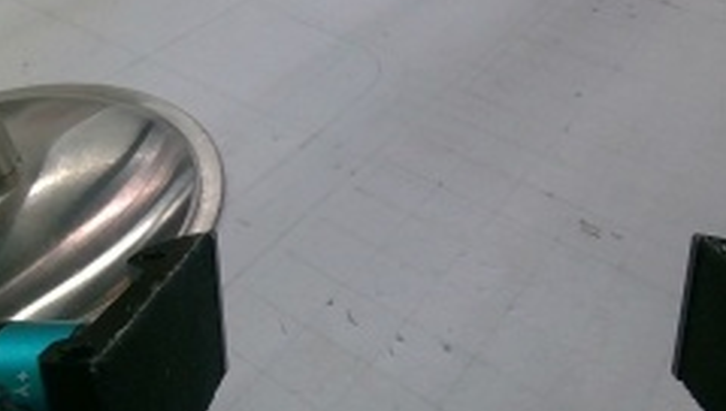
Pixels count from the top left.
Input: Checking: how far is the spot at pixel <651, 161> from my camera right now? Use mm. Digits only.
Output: 261
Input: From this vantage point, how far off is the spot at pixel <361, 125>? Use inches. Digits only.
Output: 10.9
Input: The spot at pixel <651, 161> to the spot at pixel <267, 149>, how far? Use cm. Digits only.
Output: 15.4
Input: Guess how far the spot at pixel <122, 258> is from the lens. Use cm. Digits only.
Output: 21.9
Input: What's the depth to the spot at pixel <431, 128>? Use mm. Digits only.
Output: 275
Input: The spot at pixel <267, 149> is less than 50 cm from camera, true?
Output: Yes.
